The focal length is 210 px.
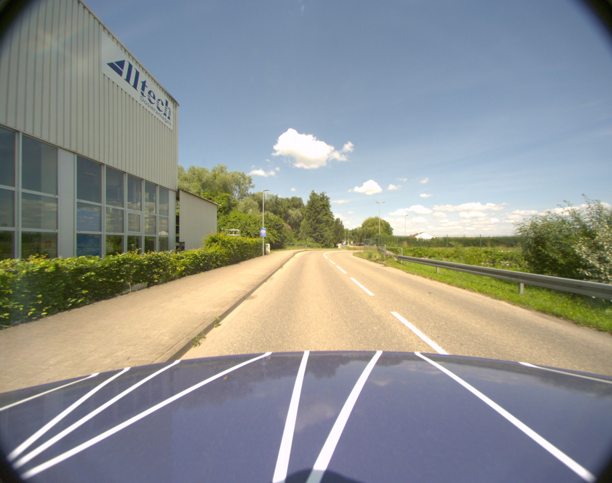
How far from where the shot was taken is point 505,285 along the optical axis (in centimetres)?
656

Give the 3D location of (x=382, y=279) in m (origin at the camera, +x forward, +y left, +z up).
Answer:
(9.56, -3.34, -1.60)

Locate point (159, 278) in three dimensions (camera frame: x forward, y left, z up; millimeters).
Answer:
(6678, 4597, -1088)

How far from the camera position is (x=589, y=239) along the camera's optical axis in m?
5.61

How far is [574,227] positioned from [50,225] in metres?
15.3

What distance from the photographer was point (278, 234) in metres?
35.7

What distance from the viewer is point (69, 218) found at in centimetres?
679

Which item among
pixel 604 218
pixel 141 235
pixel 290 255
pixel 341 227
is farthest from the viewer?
pixel 341 227

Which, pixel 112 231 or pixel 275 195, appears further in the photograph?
pixel 275 195

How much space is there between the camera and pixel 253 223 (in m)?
31.9

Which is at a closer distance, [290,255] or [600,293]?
[600,293]

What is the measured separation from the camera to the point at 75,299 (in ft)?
14.1

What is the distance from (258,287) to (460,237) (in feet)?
132

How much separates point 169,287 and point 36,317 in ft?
10.2

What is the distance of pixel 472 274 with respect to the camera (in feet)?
26.0

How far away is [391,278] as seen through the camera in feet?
33.0

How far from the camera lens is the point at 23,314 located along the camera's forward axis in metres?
3.51

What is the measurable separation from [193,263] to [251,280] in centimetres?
244

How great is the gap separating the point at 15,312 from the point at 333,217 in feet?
242

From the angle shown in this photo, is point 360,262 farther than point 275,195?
No

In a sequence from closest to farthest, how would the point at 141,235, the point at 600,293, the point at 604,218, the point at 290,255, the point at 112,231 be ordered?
1. the point at 600,293
2. the point at 604,218
3. the point at 141,235
4. the point at 112,231
5. the point at 290,255

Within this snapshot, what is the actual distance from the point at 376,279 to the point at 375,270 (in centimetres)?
333

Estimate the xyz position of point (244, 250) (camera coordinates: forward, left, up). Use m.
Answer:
(15.43, 4.52, -0.47)
